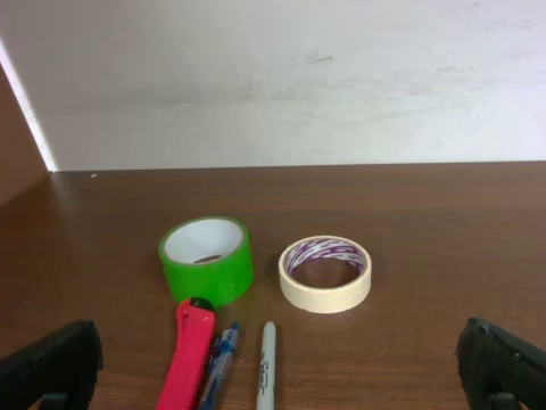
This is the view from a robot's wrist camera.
viewer distance to the spot at pixel column 69, row 289 - 40.4 cm.
3D distance between the spot at pixel column 499, row 260 and the spot at pixel column 469, row 281 - 5.3 cm.
farther item, the spot at pixel column 499, row 260 vs the spot at pixel column 534, row 368 - The spot at pixel column 499, row 260.
the spot at pixel column 427, row 95 range from camera - 54.8 cm.
more remote of the spot at pixel column 469, row 279 and the spot at pixel column 158, row 265 - The spot at pixel column 158, row 265.
camera depth of the spot at pixel column 469, row 281 - 35.0 cm.
